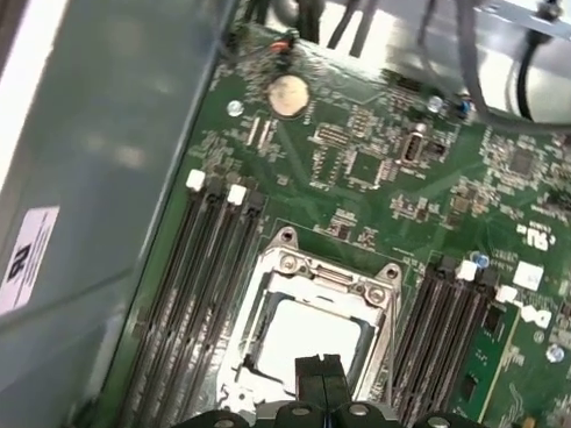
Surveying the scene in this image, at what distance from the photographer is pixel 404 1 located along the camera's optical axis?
240mm

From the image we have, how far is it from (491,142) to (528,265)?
6.5 cm

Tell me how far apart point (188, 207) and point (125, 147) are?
6.9 cm

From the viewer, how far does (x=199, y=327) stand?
23.5 cm

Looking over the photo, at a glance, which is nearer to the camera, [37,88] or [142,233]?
[37,88]

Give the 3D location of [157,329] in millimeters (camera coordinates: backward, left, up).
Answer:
(-236, 64, -58)

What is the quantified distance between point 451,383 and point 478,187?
9.9cm

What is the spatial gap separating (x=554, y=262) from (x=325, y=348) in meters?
0.12

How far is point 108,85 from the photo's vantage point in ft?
0.44

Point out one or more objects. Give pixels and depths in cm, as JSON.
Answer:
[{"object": "socket", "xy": [313, 322], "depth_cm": 22.7}, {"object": "round coin battery", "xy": [290, 92], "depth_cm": 22.5}]

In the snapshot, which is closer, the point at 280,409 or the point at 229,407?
the point at 280,409

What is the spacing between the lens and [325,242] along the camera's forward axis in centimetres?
23.4

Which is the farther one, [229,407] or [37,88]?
[229,407]

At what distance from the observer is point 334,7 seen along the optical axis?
0.24 meters

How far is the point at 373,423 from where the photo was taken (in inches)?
4.13

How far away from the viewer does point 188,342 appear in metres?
0.23

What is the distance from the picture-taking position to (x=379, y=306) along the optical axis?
22.9 centimetres

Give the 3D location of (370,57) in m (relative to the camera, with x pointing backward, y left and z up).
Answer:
(-0.242, -0.045, 0.084)
